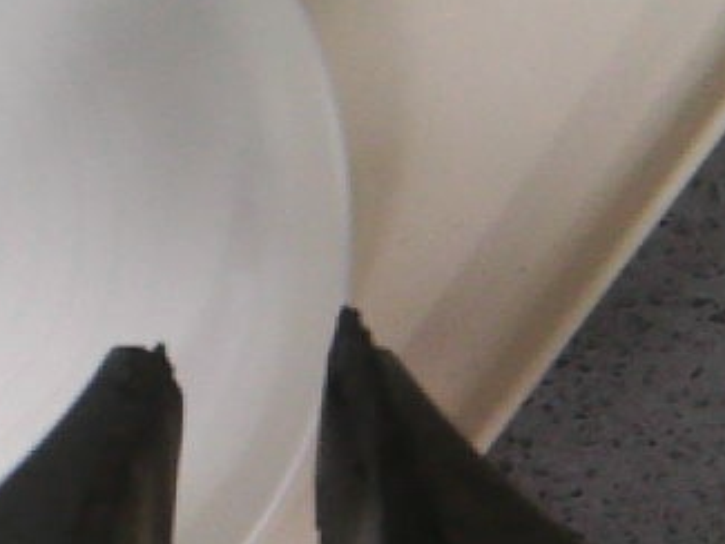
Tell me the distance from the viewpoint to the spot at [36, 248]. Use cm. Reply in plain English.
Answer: Roughly 18.9cm from the viewpoint.
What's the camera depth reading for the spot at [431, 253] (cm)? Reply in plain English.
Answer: Estimated at 19.3cm.
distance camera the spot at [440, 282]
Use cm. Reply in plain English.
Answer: Looks like 19.4cm.
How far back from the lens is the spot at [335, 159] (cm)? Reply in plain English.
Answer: About 18.7cm from the camera.
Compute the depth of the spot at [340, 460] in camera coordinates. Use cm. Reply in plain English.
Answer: The camera is 11.9cm from the spot at [340, 460].
